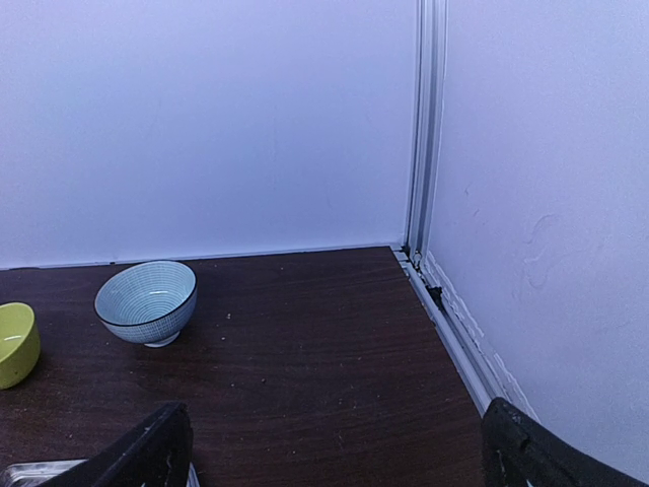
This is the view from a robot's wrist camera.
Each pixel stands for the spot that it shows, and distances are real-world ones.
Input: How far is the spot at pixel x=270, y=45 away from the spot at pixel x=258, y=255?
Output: 11.5 inches
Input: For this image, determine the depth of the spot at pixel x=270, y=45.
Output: 14.9 inches
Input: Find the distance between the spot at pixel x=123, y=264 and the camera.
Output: 18.3 inches
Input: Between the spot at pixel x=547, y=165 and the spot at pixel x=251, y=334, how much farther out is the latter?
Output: 4.1 inches
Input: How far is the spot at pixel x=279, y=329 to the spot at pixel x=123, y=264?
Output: 11.6 inches
